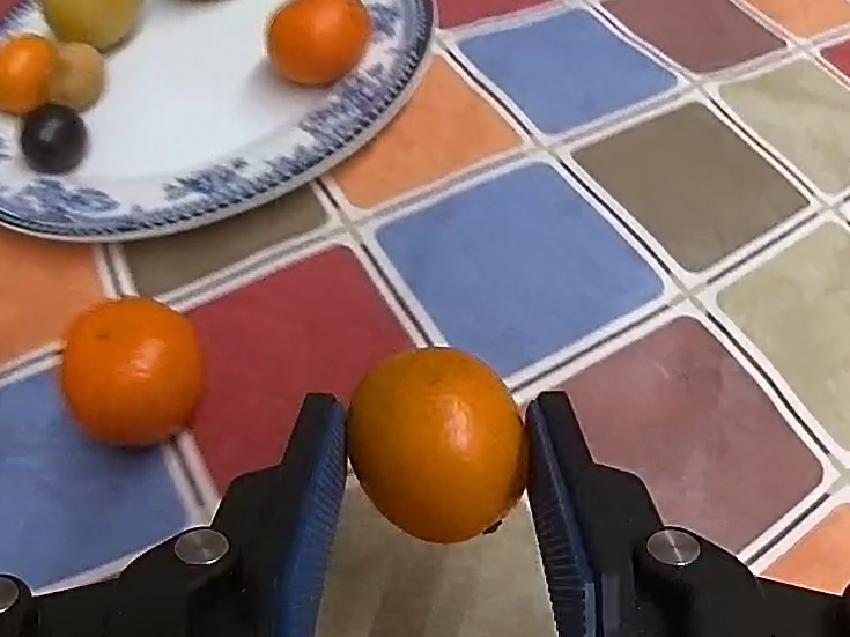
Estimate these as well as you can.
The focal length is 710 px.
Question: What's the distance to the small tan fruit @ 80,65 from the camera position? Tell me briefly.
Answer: Around 0.250 metres.

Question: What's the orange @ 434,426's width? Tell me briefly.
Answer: Around 0.027 metres across.

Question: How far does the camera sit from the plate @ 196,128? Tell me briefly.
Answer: Depth: 0.253 metres.

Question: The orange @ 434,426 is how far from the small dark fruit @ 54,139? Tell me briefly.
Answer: Best guess: 0.194 metres.

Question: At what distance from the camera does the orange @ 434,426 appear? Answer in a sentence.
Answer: The depth is 0.101 metres.

